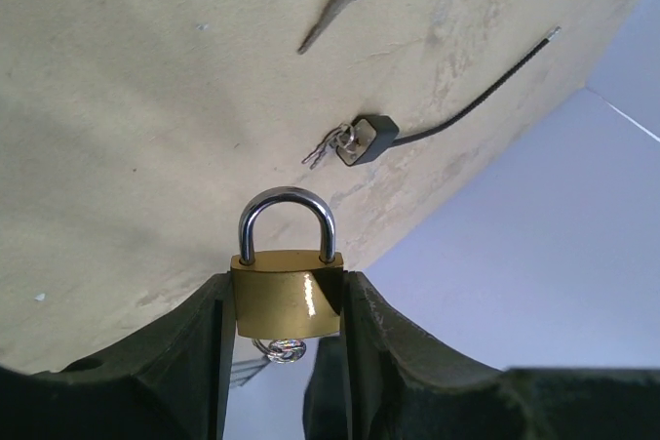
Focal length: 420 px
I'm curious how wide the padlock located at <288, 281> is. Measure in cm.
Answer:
Around 3.7 centimetres
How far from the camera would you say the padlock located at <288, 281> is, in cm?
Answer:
Around 13.5 centimetres
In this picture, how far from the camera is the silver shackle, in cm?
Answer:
Around 12.4 centimetres
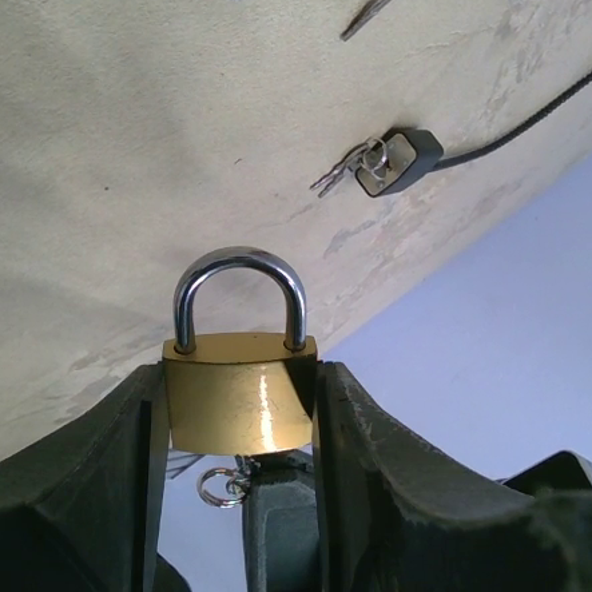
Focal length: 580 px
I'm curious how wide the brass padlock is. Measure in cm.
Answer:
Around 3.7 centimetres
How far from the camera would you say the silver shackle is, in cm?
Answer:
Around 12.4 centimetres
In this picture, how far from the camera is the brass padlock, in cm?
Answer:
Around 13.4 centimetres
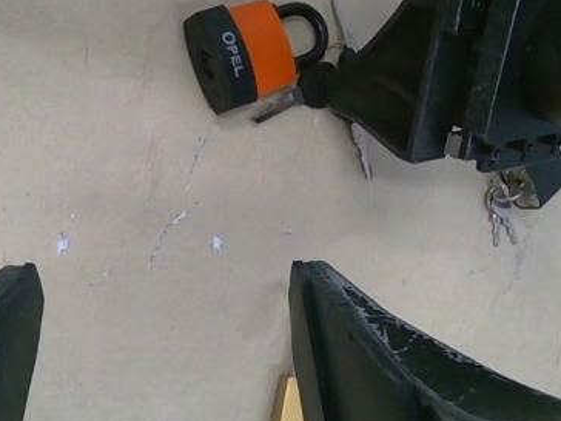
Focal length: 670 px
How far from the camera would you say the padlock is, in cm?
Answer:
Around 29.1 centimetres
